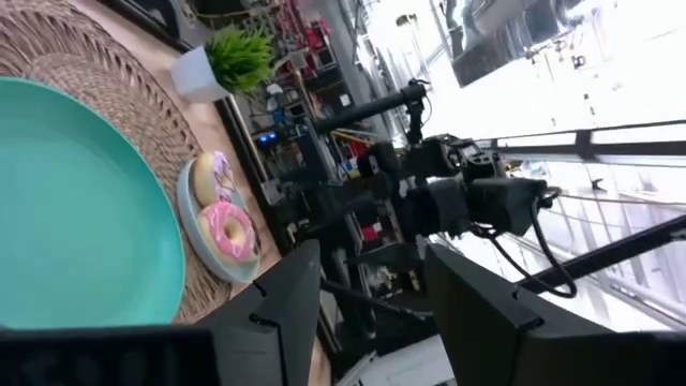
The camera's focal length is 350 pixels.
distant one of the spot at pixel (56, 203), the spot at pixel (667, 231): the spot at pixel (667, 231)
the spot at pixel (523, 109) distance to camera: 4.24 metres
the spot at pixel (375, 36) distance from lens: 4.63 metres
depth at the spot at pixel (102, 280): 0.28 metres
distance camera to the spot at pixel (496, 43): 4.21 metres
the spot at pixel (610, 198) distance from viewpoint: 3.69 metres
